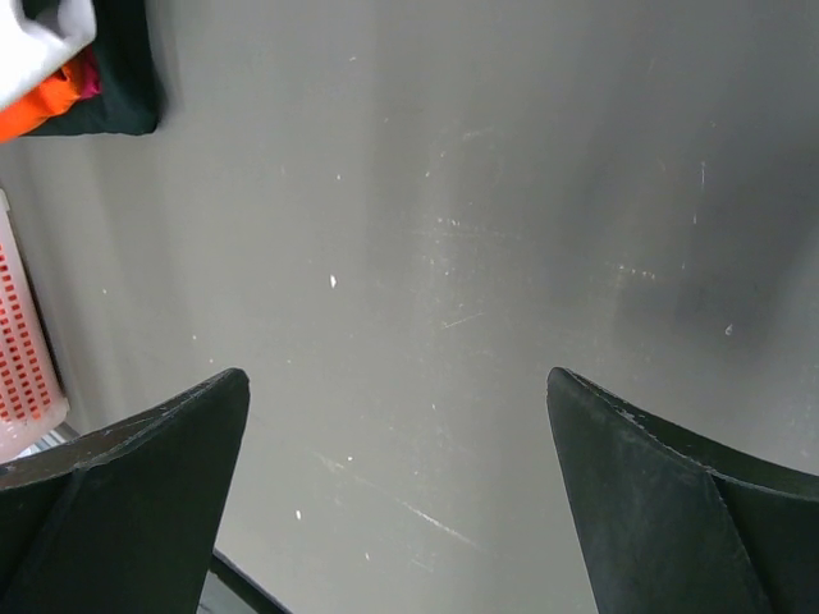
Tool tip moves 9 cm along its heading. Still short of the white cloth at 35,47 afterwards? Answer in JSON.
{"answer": true}
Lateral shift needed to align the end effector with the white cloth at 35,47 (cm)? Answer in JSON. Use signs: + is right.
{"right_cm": -16.8}
